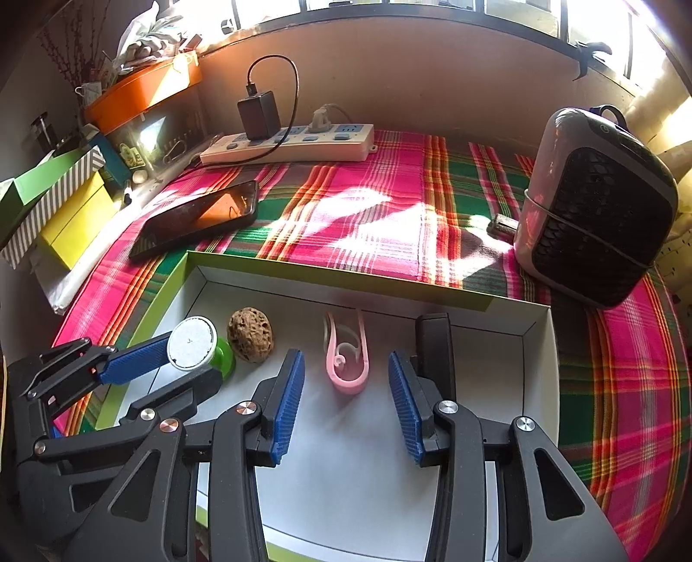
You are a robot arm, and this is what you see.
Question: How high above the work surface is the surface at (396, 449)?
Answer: Its height is 0.0 cm.

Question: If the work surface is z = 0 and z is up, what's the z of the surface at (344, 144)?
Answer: Its height is 2.4 cm.

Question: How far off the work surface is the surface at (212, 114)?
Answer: It's 5.1 cm up.

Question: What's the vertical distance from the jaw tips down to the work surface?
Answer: I'd estimate 1.9 cm.

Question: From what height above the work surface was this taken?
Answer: It's 14.4 cm up.

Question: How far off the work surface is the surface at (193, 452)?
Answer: Its height is 6.9 cm.

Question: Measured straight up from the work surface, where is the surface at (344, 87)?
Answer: It's 6.5 cm up.

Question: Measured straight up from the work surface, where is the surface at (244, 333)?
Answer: It's 2.8 cm up.

